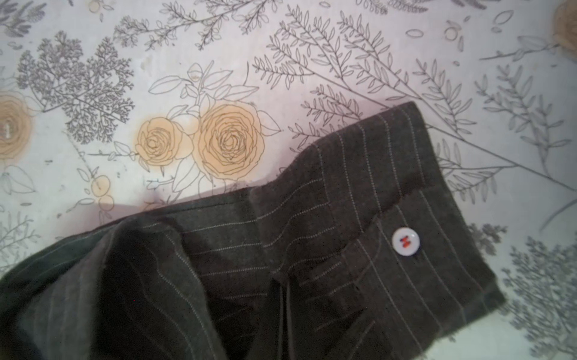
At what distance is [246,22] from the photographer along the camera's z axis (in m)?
0.11

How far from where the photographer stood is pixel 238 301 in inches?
4.07

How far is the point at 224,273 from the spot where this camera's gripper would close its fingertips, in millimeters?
32

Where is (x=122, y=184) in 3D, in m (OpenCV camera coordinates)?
(-0.093, 0.005, 0.116)

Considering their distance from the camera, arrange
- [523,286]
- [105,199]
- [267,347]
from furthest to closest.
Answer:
1. [105,199]
2. [523,286]
3. [267,347]

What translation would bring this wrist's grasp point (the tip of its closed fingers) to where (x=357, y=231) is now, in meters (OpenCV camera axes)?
(0.035, -0.025, 0.002)

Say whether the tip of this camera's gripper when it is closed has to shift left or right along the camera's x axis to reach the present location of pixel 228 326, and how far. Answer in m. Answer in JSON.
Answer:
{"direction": "left", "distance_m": 0.028}

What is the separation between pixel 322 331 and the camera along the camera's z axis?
0.09 m

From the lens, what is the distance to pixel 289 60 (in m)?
0.11

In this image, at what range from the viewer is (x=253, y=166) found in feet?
0.35

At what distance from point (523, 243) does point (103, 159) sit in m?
0.22

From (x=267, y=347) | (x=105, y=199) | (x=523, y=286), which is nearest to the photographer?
(x=267, y=347)

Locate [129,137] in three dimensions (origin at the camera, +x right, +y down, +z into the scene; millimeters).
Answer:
(-89, -20, 116)

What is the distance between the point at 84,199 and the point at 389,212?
0.17 m

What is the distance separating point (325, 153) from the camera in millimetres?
96

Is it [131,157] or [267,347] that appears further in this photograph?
[131,157]

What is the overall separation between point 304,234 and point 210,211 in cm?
5.0

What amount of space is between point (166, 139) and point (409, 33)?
137mm

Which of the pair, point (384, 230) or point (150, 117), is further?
point (150, 117)

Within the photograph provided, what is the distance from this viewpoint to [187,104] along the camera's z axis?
0.369 feet

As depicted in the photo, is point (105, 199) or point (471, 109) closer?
point (471, 109)

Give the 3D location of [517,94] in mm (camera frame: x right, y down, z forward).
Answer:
(107, -35, 93)

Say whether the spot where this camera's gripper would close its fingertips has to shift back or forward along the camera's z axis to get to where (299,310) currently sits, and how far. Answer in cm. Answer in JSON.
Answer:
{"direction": "back", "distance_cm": 2.2}

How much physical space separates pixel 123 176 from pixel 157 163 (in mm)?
23

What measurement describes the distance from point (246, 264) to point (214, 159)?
5.4cm

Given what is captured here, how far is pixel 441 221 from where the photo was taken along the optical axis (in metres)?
0.09

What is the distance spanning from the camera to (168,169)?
0.369 feet
